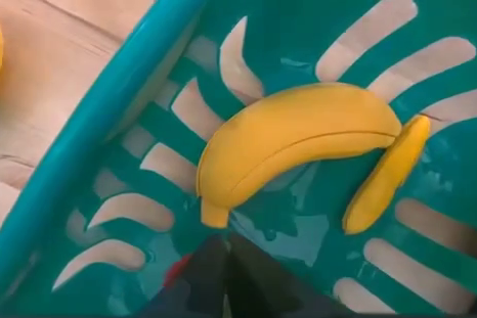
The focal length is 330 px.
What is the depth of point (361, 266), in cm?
17.5
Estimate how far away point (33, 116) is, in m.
0.169
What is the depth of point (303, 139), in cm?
14.0
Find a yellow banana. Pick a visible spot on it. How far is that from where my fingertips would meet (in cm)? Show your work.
Where the fingertips would meet: pixel (227, 242), depth ≈ 10.9 cm
Yellow banana: pixel (324, 121), depth ≈ 14.0 cm
Forward = object depth - fingertip depth = 14.0 - 10.9 = 3.1 cm
Right of the fingertips ≈ 4.4 cm
Down from the fingertips ≈ -4.6 cm
Total distance = √(forward² + right² + down²) = √(3.1² + 4.4² + (-4.6)²) = 7.1 cm
